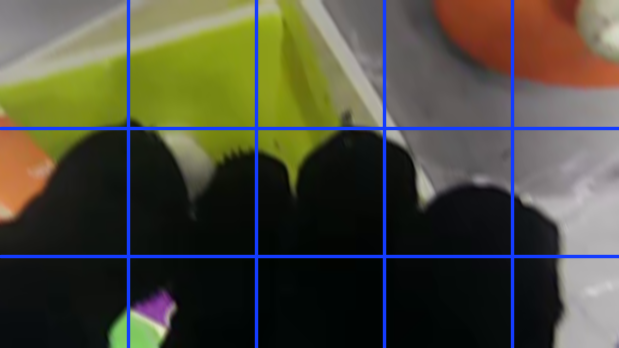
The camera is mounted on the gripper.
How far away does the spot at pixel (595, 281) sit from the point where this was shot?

Around 14.8 cm.

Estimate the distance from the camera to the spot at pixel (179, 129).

Around 13.6 cm.

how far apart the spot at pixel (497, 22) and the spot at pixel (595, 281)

Around 6.9 cm.

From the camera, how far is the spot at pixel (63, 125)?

Around 14.3 cm.

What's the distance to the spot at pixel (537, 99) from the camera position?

Around 12.0 cm.

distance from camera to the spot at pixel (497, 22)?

Around 10.9 cm.

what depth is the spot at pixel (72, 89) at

Around 13.6 cm.

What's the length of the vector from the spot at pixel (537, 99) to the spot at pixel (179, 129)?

Around 6.8 cm.

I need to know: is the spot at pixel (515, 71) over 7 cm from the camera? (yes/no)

Yes.

